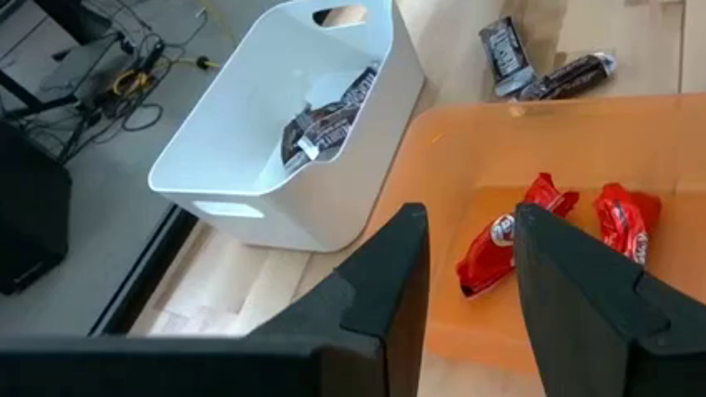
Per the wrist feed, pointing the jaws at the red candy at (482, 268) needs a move down.
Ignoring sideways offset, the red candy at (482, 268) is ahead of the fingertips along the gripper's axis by 15 centimeters.
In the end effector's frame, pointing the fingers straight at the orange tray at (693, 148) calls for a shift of 12 centimeters to the right and 4 centimeters down.
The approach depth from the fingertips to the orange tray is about 15 centimeters.
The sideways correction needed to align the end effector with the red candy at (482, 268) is 2 centimeters to the right.
